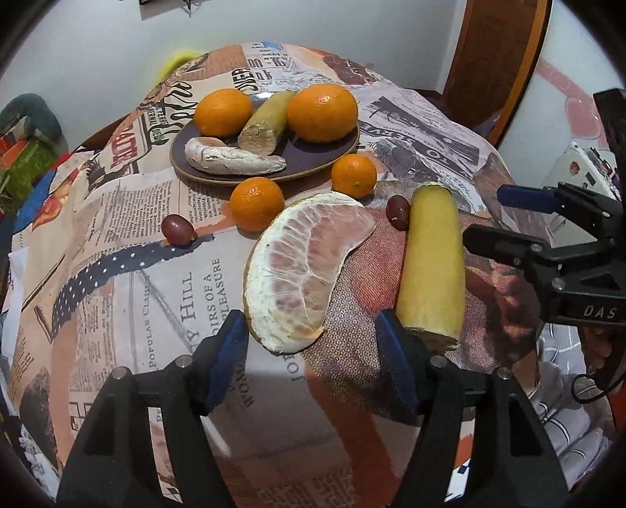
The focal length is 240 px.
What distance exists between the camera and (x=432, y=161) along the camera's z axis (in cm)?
21.3

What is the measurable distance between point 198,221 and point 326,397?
14.7 cm

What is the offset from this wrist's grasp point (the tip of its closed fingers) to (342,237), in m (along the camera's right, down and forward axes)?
(0.017, -0.044, 0.016)

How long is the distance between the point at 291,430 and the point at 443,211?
14.9 centimetres

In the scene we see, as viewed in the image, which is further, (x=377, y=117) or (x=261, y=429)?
(x=377, y=117)

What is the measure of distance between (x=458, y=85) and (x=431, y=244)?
7.665 ft

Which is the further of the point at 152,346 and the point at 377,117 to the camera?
the point at 377,117

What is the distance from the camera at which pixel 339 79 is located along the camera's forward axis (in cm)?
37.4

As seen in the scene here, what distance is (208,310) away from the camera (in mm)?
124

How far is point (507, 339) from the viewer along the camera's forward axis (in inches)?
4.23

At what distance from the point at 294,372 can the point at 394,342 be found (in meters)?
0.050

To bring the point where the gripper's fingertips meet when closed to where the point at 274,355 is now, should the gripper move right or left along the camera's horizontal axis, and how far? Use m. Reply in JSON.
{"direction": "left", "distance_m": 0.020}

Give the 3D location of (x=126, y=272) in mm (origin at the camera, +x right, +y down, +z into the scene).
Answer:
(-129, 14, 128)

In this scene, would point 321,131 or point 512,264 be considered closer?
point 512,264

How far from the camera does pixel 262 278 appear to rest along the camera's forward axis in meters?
0.118

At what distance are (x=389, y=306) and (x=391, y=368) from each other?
46 millimetres

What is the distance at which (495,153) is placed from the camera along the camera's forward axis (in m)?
0.305

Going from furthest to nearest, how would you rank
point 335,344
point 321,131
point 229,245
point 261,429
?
point 321,131 → point 229,245 → point 335,344 → point 261,429

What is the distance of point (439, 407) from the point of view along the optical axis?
0.168ft

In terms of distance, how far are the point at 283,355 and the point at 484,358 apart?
0.115 meters

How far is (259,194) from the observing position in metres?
0.146

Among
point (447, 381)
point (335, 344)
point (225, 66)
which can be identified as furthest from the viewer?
point (225, 66)

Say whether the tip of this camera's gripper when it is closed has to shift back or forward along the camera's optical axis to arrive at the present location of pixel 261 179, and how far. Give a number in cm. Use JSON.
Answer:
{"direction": "forward", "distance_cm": 2.1}

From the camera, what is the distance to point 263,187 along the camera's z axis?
14.8 cm

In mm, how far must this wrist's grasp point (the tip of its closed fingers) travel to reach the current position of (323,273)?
24

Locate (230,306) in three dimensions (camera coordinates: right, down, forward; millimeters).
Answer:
(-47, 31, 127)

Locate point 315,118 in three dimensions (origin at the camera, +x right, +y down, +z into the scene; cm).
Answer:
(0.1, -11.5, 18.5)
